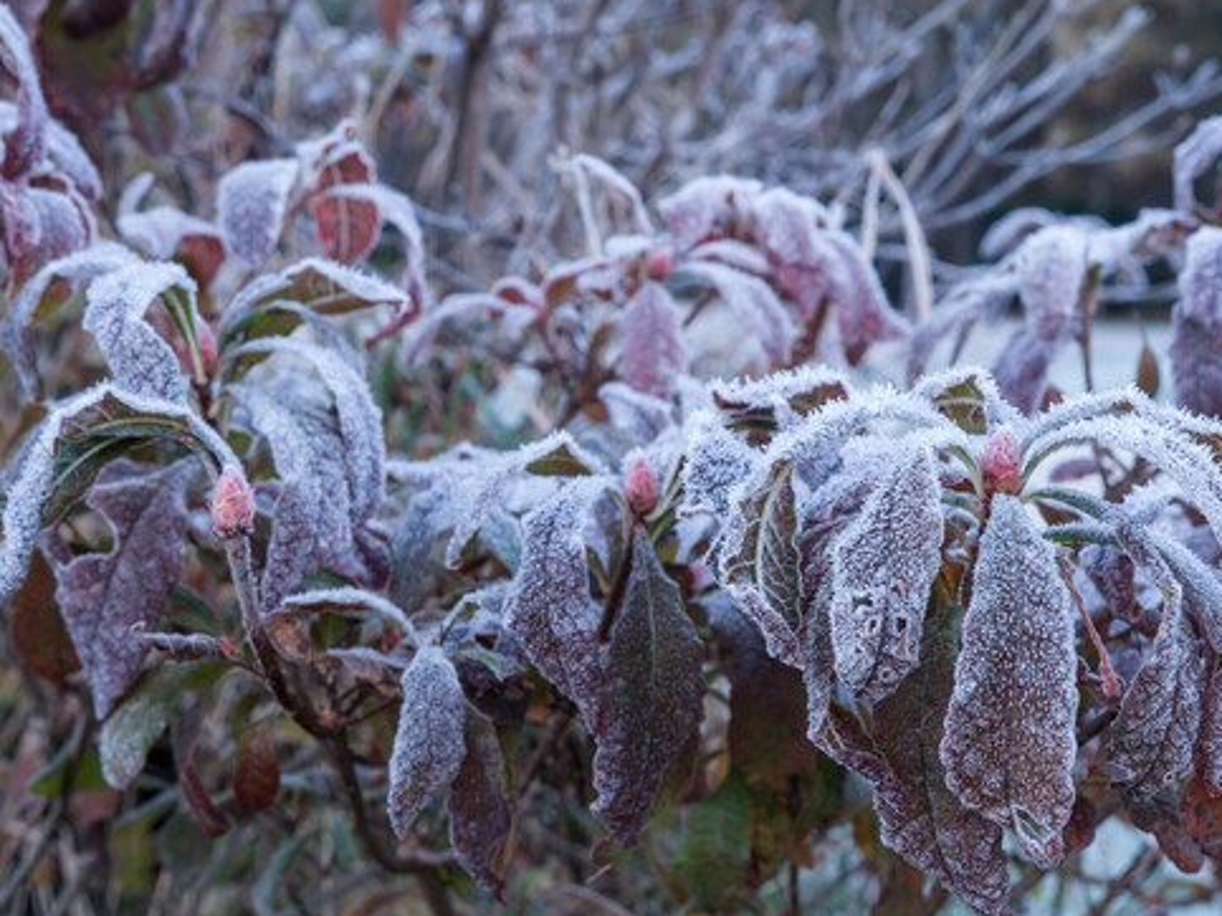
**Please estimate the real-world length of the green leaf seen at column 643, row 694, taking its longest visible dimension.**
0.085 metres

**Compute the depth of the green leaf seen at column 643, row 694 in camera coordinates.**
0.552 metres

